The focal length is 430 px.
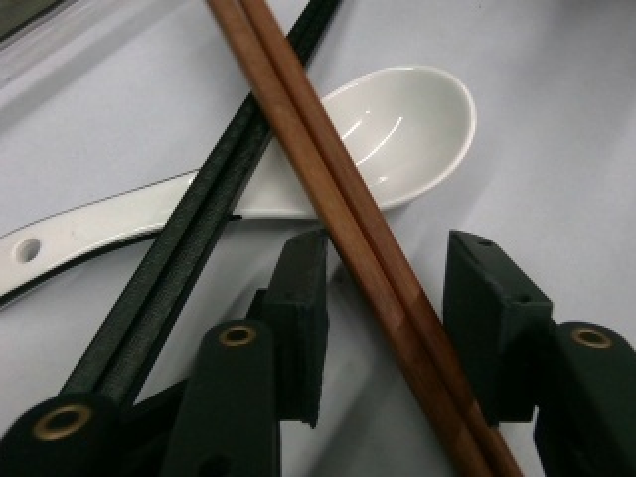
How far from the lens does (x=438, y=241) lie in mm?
120

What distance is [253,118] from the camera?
106 mm

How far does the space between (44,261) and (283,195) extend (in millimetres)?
57

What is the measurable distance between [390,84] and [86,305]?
10.0 cm

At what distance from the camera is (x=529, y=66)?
0.492 ft

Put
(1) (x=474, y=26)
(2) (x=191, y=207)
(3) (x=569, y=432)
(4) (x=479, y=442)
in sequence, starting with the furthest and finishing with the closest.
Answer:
1. (1) (x=474, y=26)
2. (2) (x=191, y=207)
3. (4) (x=479, y=442)
4. (3) (x=569, y=432)

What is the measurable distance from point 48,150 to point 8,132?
1.5 centimetres

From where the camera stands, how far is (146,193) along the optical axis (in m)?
0.111

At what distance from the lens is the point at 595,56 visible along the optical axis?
15.2 cm

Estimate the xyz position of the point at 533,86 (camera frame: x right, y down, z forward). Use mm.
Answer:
(76, -54, 146)

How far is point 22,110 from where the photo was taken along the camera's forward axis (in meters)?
0.140

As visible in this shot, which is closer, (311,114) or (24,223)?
(311,114)

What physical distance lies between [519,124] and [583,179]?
27 millimetres

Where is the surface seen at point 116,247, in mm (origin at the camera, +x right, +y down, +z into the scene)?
(-48, 2, 107)

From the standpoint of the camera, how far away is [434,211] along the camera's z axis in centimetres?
12.4

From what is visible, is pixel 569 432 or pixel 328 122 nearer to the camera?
pixel 569 432

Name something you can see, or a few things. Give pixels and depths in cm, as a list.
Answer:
- brown chopsticks [346, 199]: 9.4 cm

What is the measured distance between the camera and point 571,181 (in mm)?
129
